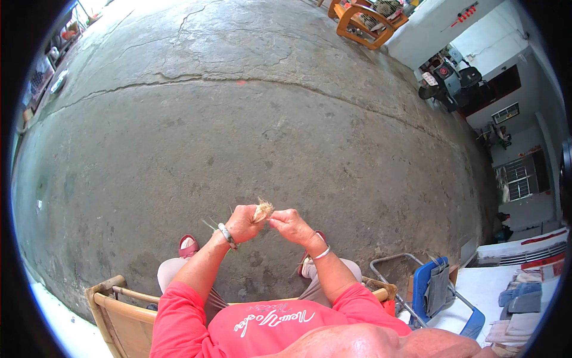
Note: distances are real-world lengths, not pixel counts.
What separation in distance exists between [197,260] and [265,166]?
653mm

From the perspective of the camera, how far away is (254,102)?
3.263ft

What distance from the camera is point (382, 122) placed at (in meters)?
1.332

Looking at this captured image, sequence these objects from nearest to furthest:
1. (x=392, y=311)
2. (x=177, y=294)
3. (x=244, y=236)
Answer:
1. (x=177, y=294)
2. (x=244, y=236)
3. (x=392, y=311)

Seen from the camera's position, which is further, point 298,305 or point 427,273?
point 427,273

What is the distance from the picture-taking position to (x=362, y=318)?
25.2 centimetres

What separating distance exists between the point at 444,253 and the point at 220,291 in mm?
2023

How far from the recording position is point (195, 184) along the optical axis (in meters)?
0.789

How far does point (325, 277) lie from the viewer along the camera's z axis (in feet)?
1.313

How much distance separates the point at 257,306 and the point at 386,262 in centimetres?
106.9

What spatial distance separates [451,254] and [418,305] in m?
1.443

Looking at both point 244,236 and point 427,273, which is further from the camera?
point 427,273

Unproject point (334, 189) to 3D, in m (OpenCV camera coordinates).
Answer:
(0.228, 0.038, 1.030)

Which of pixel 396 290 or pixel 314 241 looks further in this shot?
pixel 396 290

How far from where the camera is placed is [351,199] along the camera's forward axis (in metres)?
1.043

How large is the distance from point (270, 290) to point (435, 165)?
1910 mm

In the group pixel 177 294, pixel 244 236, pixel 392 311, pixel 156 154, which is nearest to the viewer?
pixel 177 294

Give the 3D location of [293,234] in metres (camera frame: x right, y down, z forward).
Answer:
(0.000, 0.118, 0.411)

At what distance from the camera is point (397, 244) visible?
109.7 centimetres

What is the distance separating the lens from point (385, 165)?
3.973ft

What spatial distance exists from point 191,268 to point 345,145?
1.075 metres

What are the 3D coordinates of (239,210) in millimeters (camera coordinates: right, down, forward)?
(-123, 63, 405)

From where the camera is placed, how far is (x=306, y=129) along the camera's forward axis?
105.9 cm
